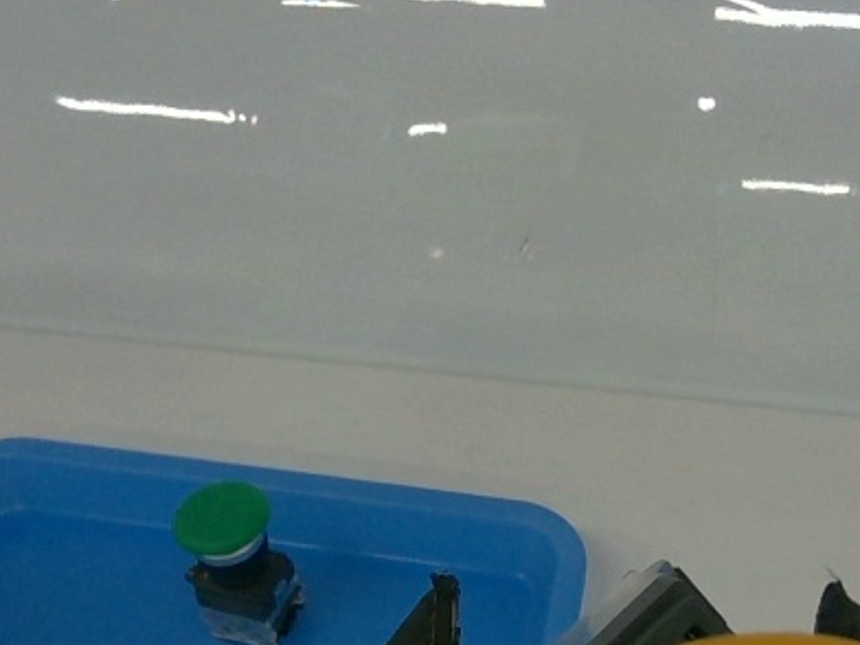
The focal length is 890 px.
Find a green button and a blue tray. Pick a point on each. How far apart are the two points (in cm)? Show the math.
Green button: at (220, 518), depth: about 35.5 cm
Blue tray: at (16, 606), depth: about 41.4 cm
Gap across the image: about 12.6 cm
Depth gap = 41.4 - 35.5 = 5.9 cm
Distance = sqrt(gap across the image^2 + depth gap^2) = sqrt(12.6^2 + 5.9^2) = 13.9 cm
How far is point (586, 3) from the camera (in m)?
0.48
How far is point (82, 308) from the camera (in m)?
0.59
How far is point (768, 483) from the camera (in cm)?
48.8
